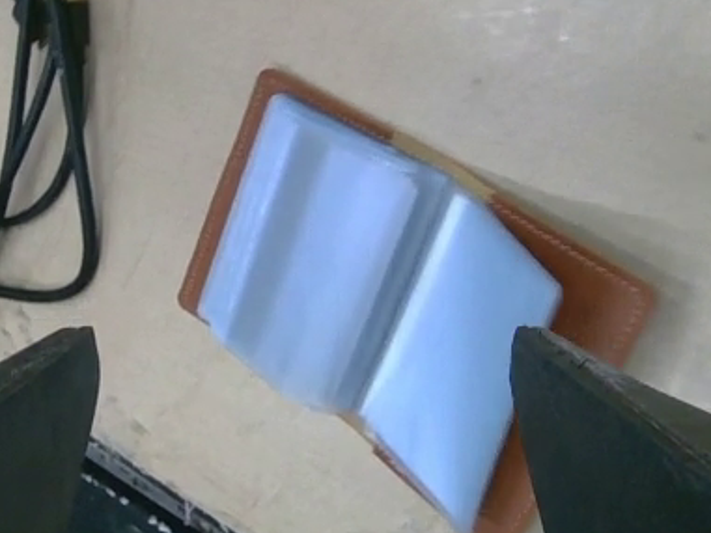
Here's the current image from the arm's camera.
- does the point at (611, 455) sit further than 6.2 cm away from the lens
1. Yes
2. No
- 1. Yes
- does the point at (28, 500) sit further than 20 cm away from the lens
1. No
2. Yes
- 1. No
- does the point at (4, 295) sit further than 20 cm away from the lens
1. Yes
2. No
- 1. Yes
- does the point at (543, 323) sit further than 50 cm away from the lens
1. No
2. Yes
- 1. No
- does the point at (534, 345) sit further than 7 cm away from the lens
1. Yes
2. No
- 1. Yes
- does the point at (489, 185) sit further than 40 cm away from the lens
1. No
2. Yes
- 1. No
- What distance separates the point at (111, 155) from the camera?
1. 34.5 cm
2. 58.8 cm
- 1. 34.5 cm
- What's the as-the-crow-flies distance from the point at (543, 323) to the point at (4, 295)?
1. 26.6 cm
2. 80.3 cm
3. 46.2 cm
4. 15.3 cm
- 1. 26.6 cm
